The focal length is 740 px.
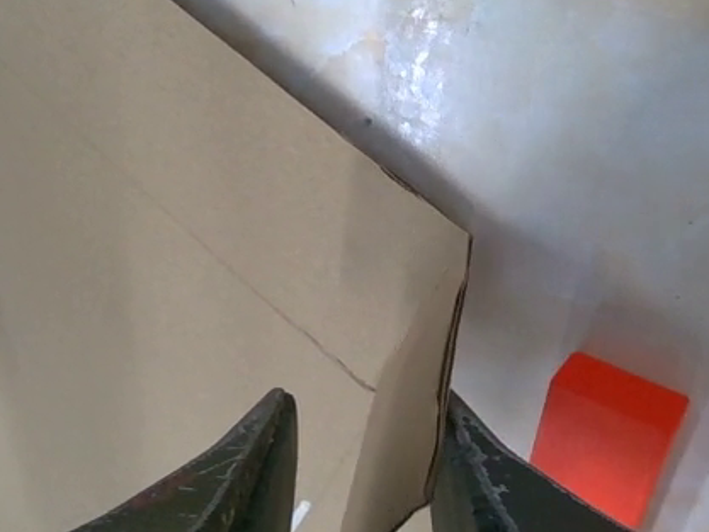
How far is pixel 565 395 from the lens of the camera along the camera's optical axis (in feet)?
0.47

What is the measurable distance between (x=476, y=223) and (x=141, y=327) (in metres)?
0.14

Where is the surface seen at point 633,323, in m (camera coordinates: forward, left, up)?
(0.140, -0.054, -0.011)

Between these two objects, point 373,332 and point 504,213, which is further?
point 373,332

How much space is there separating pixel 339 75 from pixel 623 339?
0.08m

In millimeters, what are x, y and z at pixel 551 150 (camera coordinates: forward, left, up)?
(136, -37, 21)

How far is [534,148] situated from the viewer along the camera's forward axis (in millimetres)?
139

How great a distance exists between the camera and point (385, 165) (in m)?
0.16

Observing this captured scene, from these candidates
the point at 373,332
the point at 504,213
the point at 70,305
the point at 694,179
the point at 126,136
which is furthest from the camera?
the point at 70,305

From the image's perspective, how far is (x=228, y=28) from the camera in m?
0.17

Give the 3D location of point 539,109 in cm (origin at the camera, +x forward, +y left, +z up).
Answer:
(13.5, -3.4, 2.9)

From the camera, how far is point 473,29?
0.449 ft

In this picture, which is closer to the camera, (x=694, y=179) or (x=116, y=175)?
(x=694, y=179)

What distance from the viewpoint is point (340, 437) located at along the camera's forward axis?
20.7 centimetres

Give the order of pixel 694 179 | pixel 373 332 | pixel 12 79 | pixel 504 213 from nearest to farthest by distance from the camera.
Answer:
pixel 694 179 < pixel 504 213 < pixel 373 332 < pixel 12 79

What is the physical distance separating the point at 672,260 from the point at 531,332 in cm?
3.5

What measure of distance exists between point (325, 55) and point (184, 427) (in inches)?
5.92

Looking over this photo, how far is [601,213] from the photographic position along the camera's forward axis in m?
0.14

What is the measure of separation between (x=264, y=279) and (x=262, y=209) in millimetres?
21

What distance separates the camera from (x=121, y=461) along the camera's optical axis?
11.78 inches

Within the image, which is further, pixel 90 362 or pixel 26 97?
pixel 90 362

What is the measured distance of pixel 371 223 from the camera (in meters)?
0.17

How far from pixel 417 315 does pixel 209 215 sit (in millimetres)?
67
